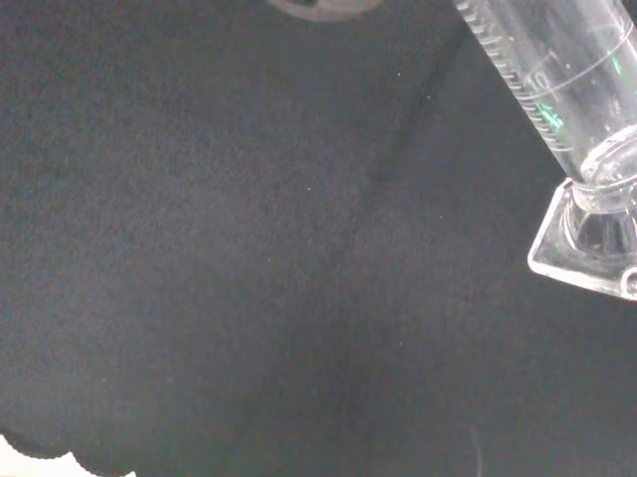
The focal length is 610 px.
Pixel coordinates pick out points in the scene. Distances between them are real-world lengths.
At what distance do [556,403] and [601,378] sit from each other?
31 millimetres

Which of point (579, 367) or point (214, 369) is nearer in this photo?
point (214, 369)

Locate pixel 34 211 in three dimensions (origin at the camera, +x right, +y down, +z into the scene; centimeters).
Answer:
(-13.7, -1.4, 29.2)

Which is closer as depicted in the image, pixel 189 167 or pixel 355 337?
pixel 189 167

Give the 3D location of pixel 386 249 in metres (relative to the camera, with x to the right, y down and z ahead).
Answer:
(0.035, 0.006, 0.321)

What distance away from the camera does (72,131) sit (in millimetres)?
281

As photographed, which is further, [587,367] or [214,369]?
[587,367]

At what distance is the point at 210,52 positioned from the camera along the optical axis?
27.6cm

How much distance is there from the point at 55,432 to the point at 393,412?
19.0 cm

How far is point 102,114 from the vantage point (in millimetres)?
280

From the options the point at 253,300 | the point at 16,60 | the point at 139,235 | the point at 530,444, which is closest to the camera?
the point at 16,60

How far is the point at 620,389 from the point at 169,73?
1.037ft

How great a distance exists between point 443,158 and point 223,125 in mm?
110

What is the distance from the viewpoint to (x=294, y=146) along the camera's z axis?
0.296 meters

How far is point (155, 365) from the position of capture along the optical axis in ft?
1.080

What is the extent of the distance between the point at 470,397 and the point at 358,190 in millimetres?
148

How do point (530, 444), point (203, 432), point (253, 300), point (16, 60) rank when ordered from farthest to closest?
point (530, 444), point (203, 432), point (253, 300), point (16, 60)

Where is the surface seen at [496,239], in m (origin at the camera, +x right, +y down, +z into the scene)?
(0.094, 0.000, 0.327)

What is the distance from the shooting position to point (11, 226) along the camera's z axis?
294 millimetres

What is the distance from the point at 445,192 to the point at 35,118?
19.9 centimetres

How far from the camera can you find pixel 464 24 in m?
0.284

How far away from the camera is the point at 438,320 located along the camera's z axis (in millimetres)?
341

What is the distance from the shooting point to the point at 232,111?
0.286m
